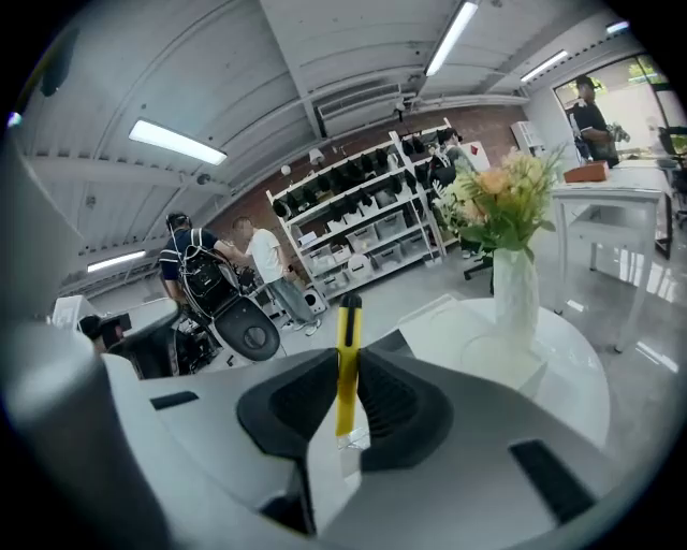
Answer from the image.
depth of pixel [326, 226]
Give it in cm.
236.9 cm from the camera.
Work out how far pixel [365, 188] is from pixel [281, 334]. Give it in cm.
My estimate is 248.3 cm.
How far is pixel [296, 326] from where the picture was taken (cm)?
Maybe 233.0 cm.
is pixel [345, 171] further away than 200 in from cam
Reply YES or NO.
NO.
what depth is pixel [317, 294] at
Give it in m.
That's 2.404 m.
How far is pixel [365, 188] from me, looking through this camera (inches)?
It's roughly 82.2 in from the lens.
